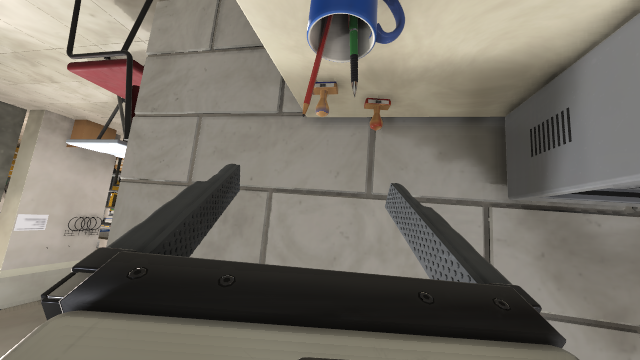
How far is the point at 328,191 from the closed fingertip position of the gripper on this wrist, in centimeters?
50.6

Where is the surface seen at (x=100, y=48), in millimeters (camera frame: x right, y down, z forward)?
(-1610, -965, 1752)

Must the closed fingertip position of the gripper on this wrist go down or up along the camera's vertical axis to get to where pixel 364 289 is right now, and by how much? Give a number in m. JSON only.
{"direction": "down", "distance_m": 0.027}

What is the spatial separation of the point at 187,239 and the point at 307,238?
1.956 feet

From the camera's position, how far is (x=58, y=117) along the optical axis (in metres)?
3.27

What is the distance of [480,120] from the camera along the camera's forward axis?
0.66 meters

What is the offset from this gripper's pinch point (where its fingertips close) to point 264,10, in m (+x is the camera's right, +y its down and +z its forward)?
(-0.079, -0.260, 0.150)

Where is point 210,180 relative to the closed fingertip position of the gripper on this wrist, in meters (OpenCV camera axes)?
(-0.069, -0.005, -0.050)

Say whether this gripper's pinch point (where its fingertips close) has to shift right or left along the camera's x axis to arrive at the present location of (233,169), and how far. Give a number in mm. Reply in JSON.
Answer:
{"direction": "left", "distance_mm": 63}

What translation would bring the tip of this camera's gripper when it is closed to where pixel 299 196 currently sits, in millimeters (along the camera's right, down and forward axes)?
(-58, 44, 513)

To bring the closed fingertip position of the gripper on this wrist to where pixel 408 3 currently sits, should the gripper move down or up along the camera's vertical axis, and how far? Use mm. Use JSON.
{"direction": "up", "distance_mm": 247}

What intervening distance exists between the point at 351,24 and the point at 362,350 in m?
0.34

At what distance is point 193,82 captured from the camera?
87.6 centimetres

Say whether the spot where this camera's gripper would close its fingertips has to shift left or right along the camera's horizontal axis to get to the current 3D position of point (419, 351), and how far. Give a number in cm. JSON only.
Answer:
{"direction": "right", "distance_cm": 2.7}

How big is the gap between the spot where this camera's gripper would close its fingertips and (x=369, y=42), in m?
0.20

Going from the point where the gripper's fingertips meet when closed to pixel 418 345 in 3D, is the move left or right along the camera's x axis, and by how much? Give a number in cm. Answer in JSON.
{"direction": "right", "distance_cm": 2.7}

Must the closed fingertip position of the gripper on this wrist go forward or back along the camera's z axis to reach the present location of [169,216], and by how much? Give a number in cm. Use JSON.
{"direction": "back", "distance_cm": 9.6}

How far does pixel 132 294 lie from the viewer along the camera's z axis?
0.195ft

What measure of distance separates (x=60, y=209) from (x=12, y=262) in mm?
741

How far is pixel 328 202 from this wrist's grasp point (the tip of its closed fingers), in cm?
49.7
